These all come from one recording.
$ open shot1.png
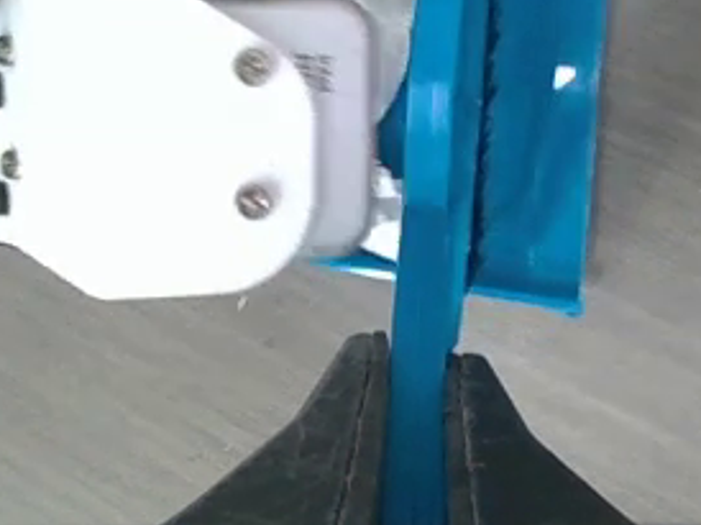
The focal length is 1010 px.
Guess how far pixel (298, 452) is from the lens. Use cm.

10.2

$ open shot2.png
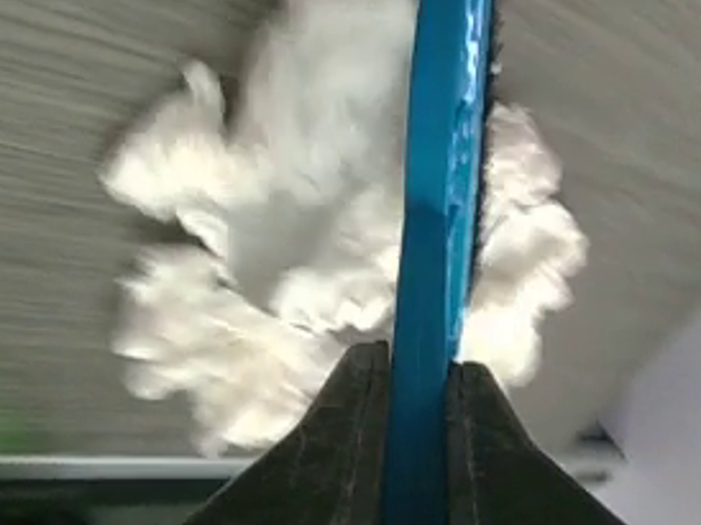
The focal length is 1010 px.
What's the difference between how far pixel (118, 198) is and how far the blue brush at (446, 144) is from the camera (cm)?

9.7

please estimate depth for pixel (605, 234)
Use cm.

34.2

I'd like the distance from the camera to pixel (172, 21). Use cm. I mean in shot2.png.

20.9

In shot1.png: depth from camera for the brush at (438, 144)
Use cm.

12.3

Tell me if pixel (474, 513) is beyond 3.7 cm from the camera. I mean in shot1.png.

Yes

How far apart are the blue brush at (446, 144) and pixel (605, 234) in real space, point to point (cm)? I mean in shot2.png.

21.4

